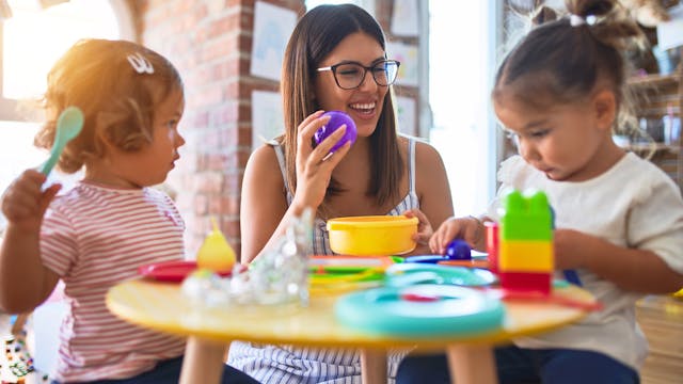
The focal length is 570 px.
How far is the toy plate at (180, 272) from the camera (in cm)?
68.5
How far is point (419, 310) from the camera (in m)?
0.468
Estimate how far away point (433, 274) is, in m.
0.657
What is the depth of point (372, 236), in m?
0.906
